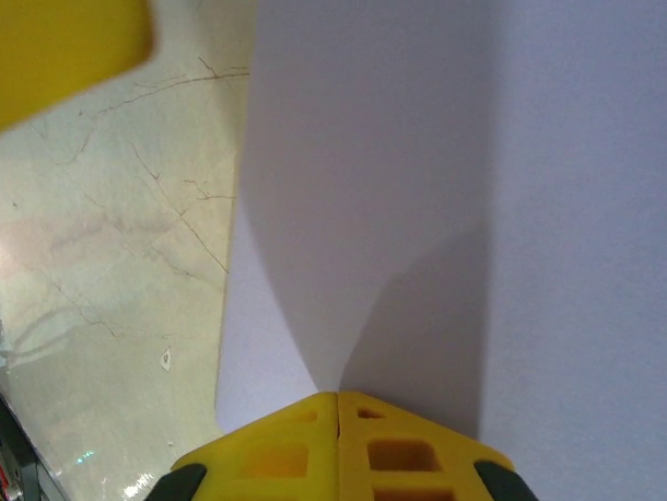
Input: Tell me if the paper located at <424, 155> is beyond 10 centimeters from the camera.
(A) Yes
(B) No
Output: B
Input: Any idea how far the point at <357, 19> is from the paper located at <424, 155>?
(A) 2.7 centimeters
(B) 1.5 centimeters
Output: A
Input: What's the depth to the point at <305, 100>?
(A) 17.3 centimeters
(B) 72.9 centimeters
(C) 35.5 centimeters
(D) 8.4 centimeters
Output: D
